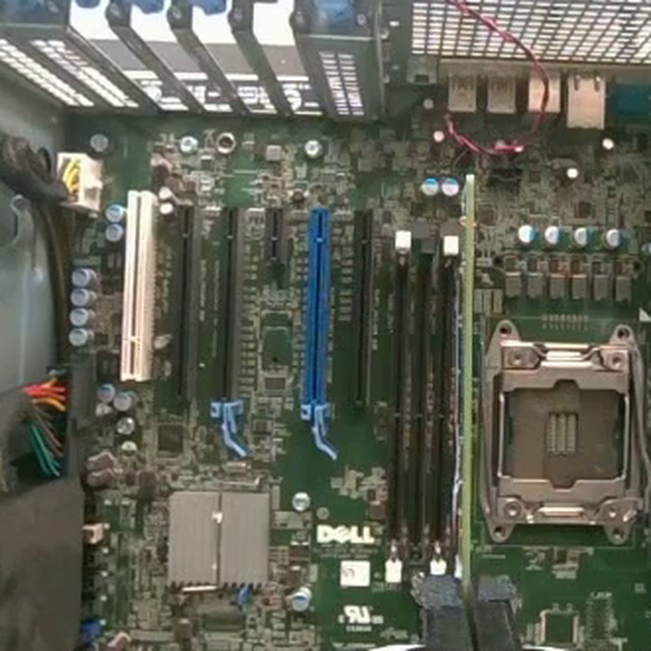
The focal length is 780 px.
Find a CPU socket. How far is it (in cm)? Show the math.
Pixel: (565, 402)
Edges: (565, 345), (565, 524)
Size in pixels = 524 - 345 = 179 px
Real size: about 8.3 cm
Distance = focal length * real size / size in pixels = 780 * 8.3 / 179 = 36.2 cm
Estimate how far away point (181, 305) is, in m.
0.357
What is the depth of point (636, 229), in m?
0.367
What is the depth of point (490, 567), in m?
0.362
